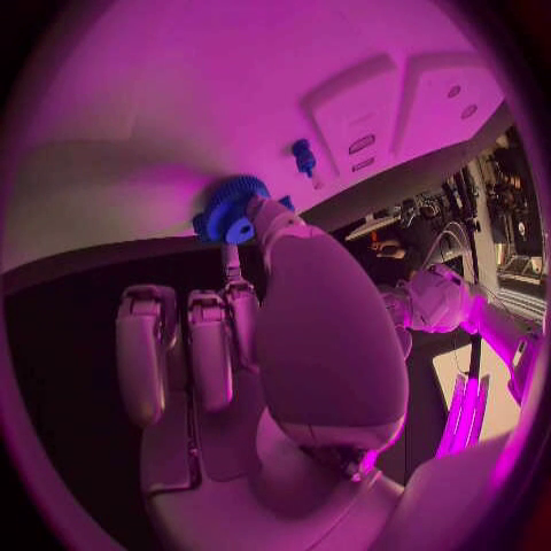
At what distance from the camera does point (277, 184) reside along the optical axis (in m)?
0.140

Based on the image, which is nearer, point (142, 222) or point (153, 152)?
point (153, 152)

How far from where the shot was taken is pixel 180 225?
0.140 metres

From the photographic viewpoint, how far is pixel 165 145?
0.186ft

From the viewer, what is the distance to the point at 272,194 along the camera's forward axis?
15.7cm

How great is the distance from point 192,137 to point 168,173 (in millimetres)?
27

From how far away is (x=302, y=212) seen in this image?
0.249 metres

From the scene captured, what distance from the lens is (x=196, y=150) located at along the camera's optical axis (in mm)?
70

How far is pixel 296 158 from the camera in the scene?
9.9cm

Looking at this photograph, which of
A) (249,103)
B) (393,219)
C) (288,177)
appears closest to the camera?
(249,103)

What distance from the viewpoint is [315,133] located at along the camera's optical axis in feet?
0.285

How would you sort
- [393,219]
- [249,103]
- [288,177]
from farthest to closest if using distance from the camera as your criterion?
[393,219] > [288,177] > [249,103]

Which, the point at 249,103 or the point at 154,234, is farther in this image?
the point at 154,234

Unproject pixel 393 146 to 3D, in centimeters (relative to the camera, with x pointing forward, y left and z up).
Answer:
(10.3, -11.9, 10.1)

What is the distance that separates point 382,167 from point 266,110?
0.171 meters

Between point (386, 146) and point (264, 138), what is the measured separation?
117mm

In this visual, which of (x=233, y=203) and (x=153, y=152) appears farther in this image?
(x=233, y=203)

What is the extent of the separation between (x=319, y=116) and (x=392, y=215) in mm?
1582

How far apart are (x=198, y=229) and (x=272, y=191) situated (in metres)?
0.080

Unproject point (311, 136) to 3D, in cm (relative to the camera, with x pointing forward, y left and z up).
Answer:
(8.8, -2.8, 7.7)

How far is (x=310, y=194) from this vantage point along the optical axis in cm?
18.8

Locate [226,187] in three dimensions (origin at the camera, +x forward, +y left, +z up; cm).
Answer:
(10.9, 3.4, 5.4)
